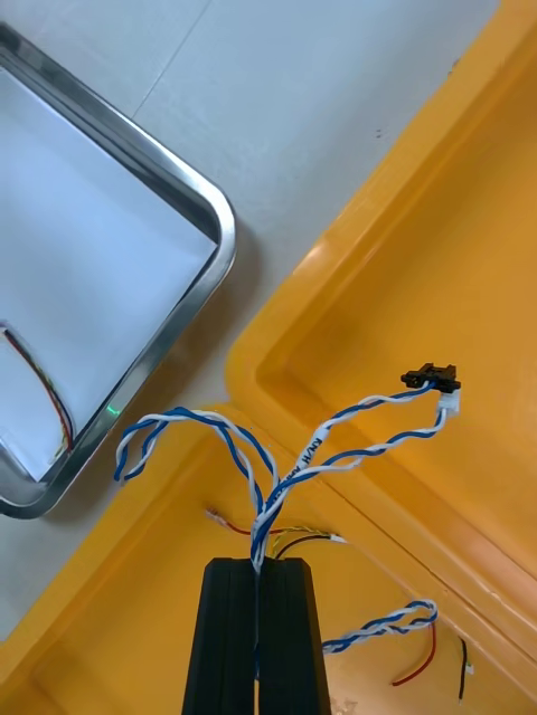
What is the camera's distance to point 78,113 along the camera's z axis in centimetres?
28.2

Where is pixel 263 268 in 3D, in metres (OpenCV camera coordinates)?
(0.003, -0.056, 0.281)

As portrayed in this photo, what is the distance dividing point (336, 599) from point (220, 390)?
6.05 inches

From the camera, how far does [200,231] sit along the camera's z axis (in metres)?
0.284

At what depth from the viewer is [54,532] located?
1.067 feet

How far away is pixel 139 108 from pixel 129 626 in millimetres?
359

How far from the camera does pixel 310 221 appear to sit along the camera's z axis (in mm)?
274

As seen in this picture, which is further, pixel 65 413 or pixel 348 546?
pixel 65 413

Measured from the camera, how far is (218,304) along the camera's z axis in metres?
0.288

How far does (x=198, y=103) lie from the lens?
283 mm

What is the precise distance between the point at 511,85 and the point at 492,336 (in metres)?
0.143

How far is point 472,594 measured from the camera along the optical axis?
0.675 ft

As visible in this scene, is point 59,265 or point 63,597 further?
point 59,265

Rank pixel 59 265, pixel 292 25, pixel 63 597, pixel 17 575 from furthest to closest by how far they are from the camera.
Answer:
pixel 17 575
pixel 59 265
pixel 292 25
pixel 63 597

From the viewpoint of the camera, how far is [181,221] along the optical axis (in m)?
0.288

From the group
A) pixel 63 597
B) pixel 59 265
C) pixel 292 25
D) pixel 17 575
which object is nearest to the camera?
pixel 63 597

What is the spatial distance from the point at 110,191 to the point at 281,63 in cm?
13.7

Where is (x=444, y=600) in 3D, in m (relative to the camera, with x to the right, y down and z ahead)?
(0.088, 0.116, 0.208)

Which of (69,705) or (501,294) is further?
(69,705)

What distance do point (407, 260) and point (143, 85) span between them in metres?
0.207

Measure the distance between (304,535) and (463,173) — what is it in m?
0.241

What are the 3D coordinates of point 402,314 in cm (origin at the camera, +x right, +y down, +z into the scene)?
(8.6, -2.6, 26.5)

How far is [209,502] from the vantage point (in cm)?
29.4
